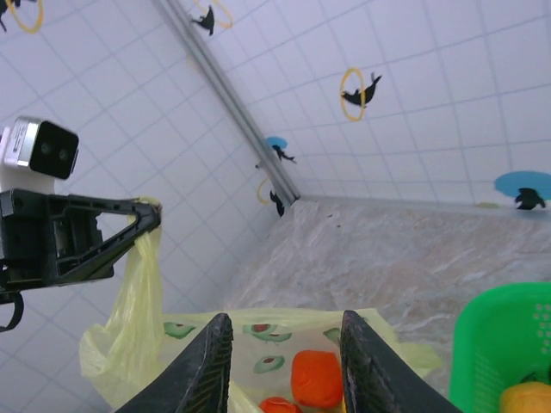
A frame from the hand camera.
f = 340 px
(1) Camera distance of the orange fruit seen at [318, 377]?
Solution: 41.6 cm
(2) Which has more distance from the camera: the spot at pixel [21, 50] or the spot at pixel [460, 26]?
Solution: The spot at pixel [21, 50]
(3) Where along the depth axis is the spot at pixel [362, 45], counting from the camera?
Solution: 52.9 cm
